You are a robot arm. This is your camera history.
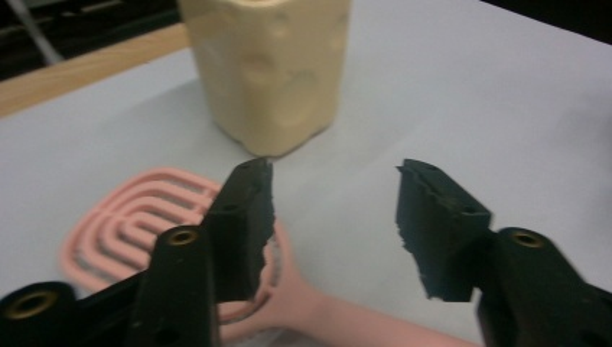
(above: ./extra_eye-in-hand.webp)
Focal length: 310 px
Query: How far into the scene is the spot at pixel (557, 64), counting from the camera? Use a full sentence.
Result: The distance between the lens and the spot at pixel (557, 64) is 32.2 centimeters.
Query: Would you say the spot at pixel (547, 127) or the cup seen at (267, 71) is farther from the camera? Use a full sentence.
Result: When the spot at pixel (547, 127) and the cup seen at (267, 71) are compared by camera distance, the farther is the spot at pixel (547, 127).
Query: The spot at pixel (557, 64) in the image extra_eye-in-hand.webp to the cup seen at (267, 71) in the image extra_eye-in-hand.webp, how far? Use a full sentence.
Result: From the spot at pixel (557, 64) in the image extra_eye-in-hand.webp to the cup seen at (267, 71) in the image extra_eye-in-hand.webp it is 32.6 centimeters.
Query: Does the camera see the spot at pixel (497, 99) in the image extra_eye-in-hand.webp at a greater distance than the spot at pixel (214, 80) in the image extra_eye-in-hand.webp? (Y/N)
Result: Y
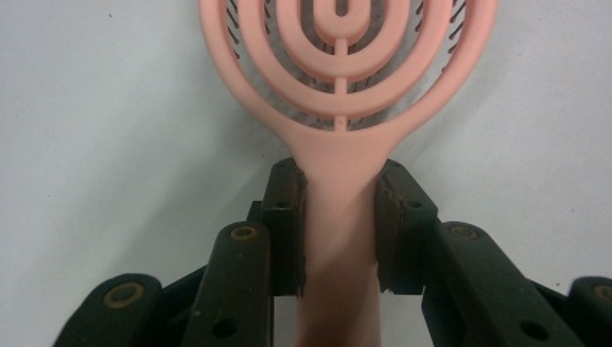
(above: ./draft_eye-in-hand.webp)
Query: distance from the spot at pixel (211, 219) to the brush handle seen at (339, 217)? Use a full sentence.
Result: A string stretched from the spot at pixel (211, 219) to the brush handle seen at (339, 217) would measure 5.7 centimeters.
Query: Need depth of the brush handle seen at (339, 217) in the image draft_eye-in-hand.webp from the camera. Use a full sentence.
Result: The range from the camera to the brush handle seen at (339, 217) in the image draft_eye-in-hand.webp is 8.0 centimeters.
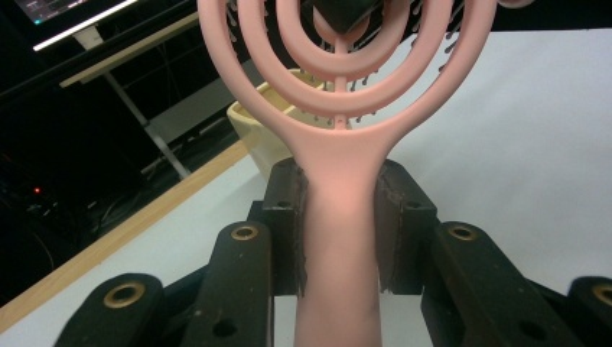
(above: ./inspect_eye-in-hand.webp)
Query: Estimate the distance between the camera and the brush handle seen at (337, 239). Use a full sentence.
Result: Relative to the camera, the brush handle seen at (337, 239) sits at a depth of 9.2 centimeters.
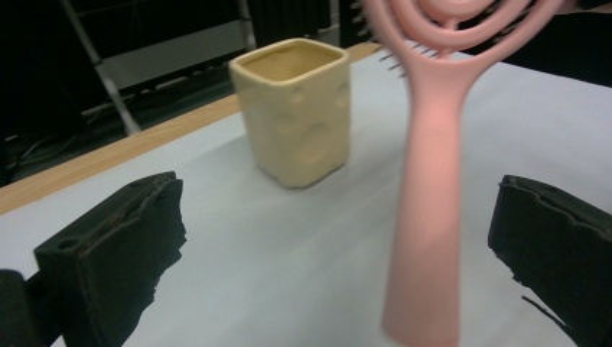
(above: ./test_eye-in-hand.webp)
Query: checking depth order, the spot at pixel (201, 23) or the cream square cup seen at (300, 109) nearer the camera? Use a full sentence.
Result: Between the spot at pixel (201, 23) and the cream square cup seen at (300, 109), the lens is nearest to the cream square cup seen at (300, 109).
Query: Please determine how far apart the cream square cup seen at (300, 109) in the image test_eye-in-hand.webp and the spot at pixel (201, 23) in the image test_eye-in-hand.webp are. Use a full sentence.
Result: The segment joining the cream square cup seen at (300, 109) in the image test_eye-in-hand.webp and the spot at pixel (201, 23) in the image test_eye-in-hand.webp has a length of 162.0 centimeters.
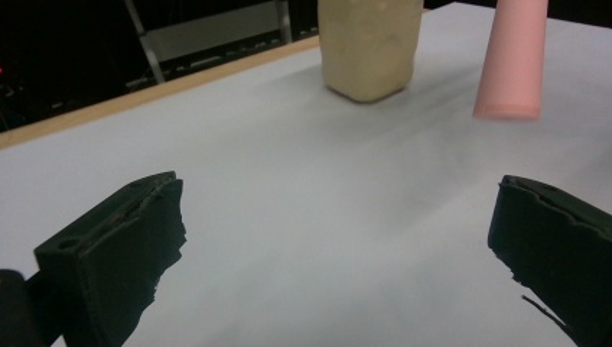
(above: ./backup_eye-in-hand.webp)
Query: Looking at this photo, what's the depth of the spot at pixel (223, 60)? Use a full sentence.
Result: From where the picture was taken, the spot at pixel (223, 60) is about 183.1 centimeters away.
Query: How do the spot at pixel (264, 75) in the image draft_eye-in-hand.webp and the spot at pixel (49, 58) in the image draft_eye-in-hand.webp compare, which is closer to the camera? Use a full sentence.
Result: Of the spot at pixel (264, 75) in the image draft_eye-in-hand.webp and the spot at pixel (49, 58) in the image draft_eye-in-hand.webp, the lower depth value goes to the spot at pixel (264, 75) in the image draft_eye-in-hand.webp.
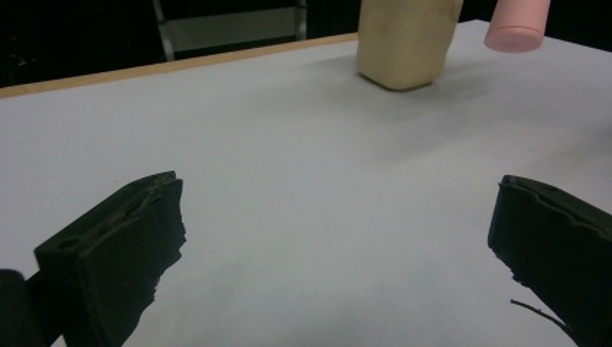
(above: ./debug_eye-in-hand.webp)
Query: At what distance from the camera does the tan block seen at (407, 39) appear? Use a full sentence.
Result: The range from the camera to the tan block seen at (407, 39) is 30.8 centimeters.
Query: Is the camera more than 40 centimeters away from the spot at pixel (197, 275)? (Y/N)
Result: N
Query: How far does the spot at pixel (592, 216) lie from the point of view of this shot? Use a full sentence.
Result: Relative to the camera, the spot at pixel (592, 216) sits at a depth of 6.6 centimeters.
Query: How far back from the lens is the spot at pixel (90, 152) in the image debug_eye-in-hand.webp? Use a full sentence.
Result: In camera coordinates, the spot at pixel (90, 152) in the image debug_eye-in-hand.webp has a depth of 24.9 centimeters.
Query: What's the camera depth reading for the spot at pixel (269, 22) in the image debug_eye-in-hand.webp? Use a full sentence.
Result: The camera depth at the spot at pixel (269, 22) in the image debug_eye-in-hand.webp is 173.7 centimeters.
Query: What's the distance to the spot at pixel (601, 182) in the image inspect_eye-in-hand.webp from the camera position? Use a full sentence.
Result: Judging by eye, the spot at pixel (601, 182) in the image inspect_eye-in-hand.webp is 22.4 centimeters from the camera.
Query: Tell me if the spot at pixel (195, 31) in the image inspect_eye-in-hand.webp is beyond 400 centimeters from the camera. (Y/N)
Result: N
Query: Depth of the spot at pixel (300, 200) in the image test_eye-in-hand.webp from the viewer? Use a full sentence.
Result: The spot at pixel (300, 200) in the image test_eye-in-hand.webp is at a depth of 29.2 centimeters.
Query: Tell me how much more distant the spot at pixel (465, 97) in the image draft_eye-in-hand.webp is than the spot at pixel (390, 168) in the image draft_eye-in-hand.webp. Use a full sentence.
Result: Along the optical axis, the spot at pixel (465, 97) in the image draft_eye-in-hand.webp is offset behind the spot at pixel (390, 168) in the image draft_eye-in-hand.webp by 2.1 centimeters.
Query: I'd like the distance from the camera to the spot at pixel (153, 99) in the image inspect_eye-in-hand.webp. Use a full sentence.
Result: The spot at pixel (153, 99) in the image inspect_eye-in-hand.webp lies at roughly 155.2 centimeters from the camera.
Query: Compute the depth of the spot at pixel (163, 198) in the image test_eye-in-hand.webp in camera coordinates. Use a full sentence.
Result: The distance between the camera and the spot at pixel (163, 198) in the image test_eye-in-hand.webp comes out to 7.9 centimeters.
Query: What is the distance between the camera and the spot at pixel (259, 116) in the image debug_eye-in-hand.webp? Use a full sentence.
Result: Seen from the camera, the spot at pixel (259, 116) in the image debug_eye-in-hand.webp lies at a depth of 30.1 centimeters.
